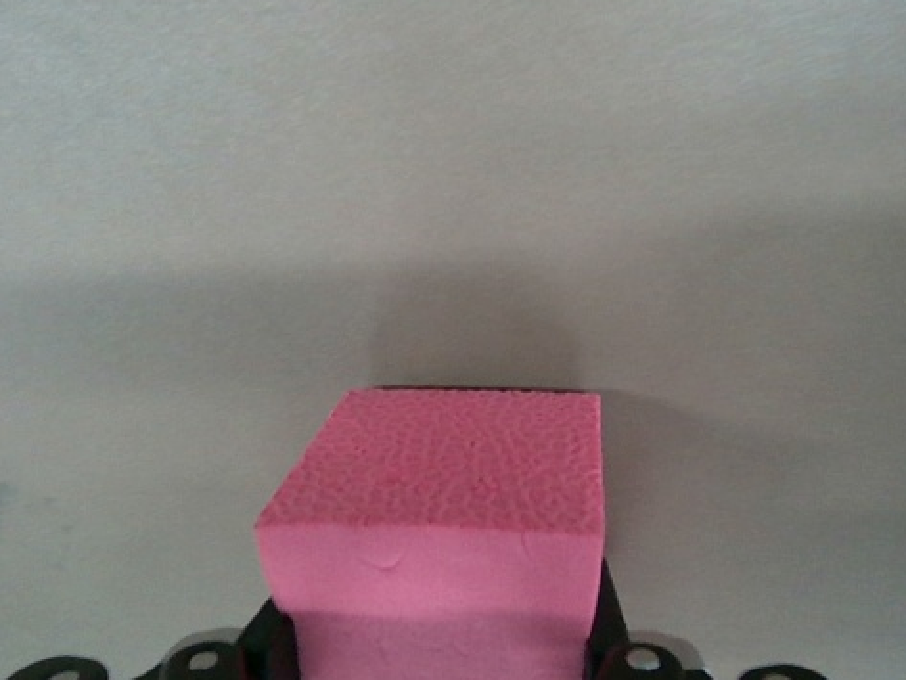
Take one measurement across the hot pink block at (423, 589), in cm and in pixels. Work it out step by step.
Real size ≈ 5.5 cm
Endpoints: (271, 589), (596, 589)
Apparent size = 596 − 271 = 325 px
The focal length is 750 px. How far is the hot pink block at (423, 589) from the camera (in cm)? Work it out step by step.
Depth = focal length × real size ÷ apparent size = 750 × 5.5 ÷ 325 = 12.7 cm
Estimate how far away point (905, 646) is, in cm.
18.4
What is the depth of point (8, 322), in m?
0.188
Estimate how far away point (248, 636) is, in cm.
12.5
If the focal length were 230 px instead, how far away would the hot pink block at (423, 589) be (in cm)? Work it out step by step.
Depth = focal length × real size ÷ apparent size = 230 × 5.5 ÷ 325 = 3.9 cm
